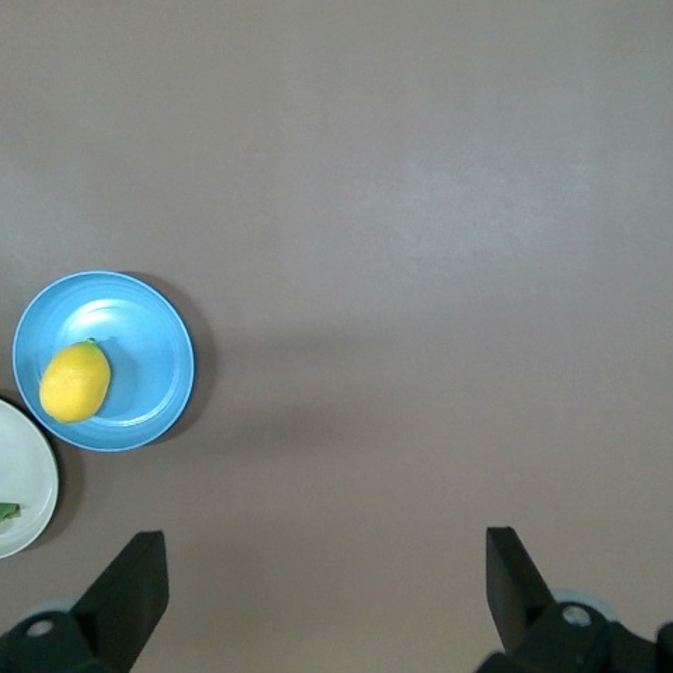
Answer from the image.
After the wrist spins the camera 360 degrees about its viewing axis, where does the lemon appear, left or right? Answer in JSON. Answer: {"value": "left"}
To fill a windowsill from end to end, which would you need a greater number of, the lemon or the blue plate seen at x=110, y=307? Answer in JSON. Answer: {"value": "the lemon"}
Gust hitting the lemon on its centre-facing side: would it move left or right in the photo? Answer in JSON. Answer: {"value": "left"}
